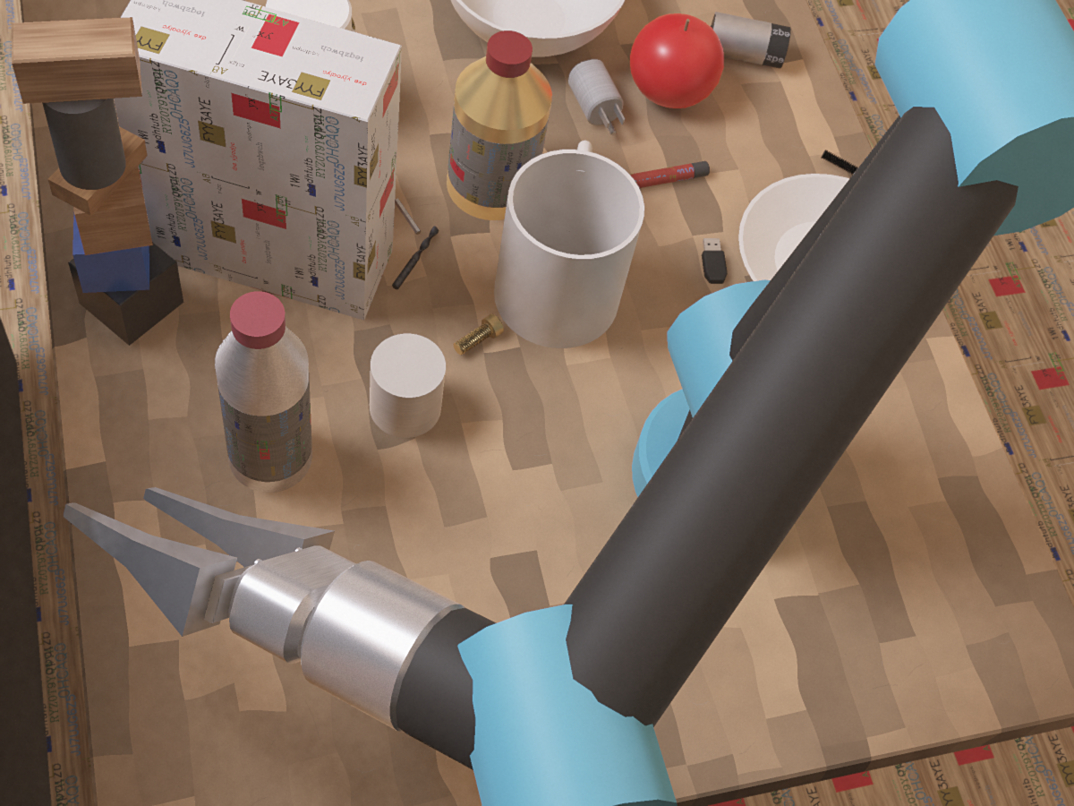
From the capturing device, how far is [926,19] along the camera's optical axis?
0.674 metres

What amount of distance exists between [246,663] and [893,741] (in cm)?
39.8

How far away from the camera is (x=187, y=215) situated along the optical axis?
0.967 m

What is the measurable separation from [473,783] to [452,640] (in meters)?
0.213

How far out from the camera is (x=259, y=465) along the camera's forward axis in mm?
911

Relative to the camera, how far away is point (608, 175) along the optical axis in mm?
985

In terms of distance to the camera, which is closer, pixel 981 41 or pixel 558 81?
pixel 981 41

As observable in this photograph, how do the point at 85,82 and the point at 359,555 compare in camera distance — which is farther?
the point at 359,555

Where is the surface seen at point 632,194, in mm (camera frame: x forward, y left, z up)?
(973, -63, 138)

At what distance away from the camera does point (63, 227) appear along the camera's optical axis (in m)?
1.029

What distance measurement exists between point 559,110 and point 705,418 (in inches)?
20.51

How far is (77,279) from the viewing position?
968 millimetres

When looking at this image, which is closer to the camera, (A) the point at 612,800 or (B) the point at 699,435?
(A) the point at 612,800

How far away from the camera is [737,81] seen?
3.841 ft

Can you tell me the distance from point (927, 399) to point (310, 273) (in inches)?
17.26

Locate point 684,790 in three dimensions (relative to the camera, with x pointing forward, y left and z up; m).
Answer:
(0.875, -0.088, -0.230)

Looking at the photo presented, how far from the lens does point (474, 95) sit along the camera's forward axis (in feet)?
3.234
